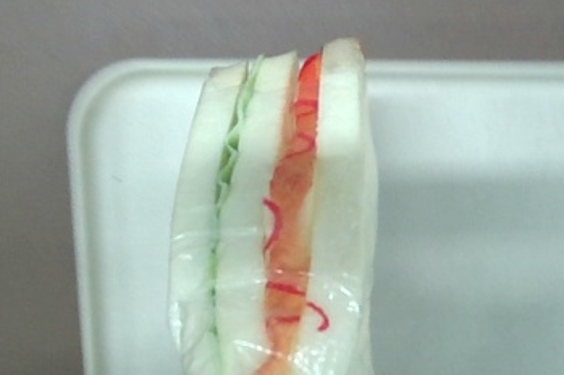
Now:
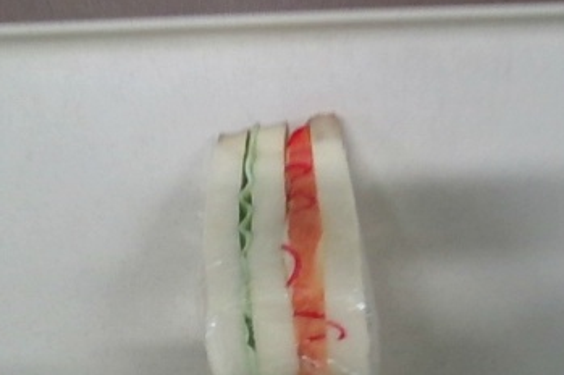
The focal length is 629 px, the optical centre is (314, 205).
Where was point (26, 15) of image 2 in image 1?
[193, 51]
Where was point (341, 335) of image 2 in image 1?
moved
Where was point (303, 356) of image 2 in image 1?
moved
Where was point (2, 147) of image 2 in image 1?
[166, 161]
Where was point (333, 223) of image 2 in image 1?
moved
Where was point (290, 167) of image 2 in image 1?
moved
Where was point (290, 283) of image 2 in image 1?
moved
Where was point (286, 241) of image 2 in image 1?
moved
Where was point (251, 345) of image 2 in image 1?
moved
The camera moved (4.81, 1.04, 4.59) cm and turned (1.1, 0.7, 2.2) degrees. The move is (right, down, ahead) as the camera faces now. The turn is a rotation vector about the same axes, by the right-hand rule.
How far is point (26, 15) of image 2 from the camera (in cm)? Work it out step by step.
Same point in image 1: (193, 51)
Lens distortion: small
Corrected for the turn = (193, 51) rotated by (-1.1, -0.7, -2.2) degrees = (180, 68)
Disparity in x = 180 - 26 = 154 px
Pixels from centre = 180 - 314 = -134 px
Depth = (focal length * move right - pixels from centre * move ahead) / disparity = (629 * 4.81 - (-134) * 4.59) / 154 = (3025.49 - (-615.06)) / 154 = 3640.55 / 154 = 23.6 cm
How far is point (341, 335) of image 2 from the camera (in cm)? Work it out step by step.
Same point in image 1: it moved, so can't triangulate
Depth by eye ~ 17.2 cm
